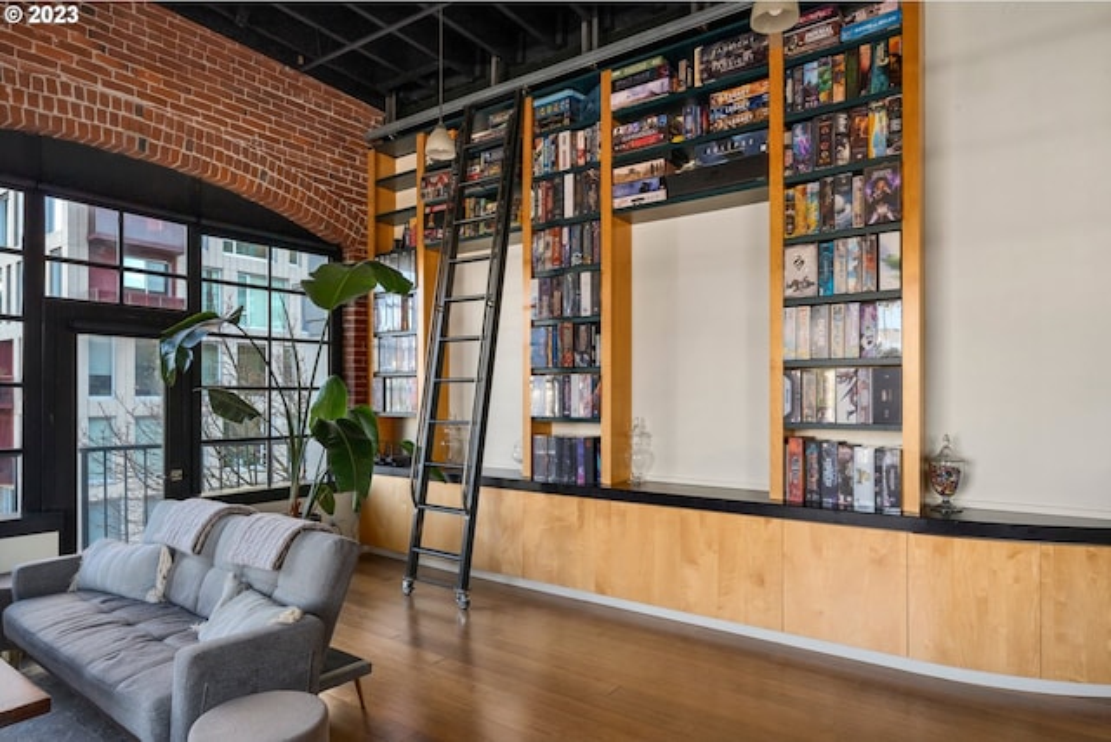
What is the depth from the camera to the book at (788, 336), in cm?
370.9
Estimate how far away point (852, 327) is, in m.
3.518
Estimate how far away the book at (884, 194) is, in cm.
342.2
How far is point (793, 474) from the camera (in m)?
3.648
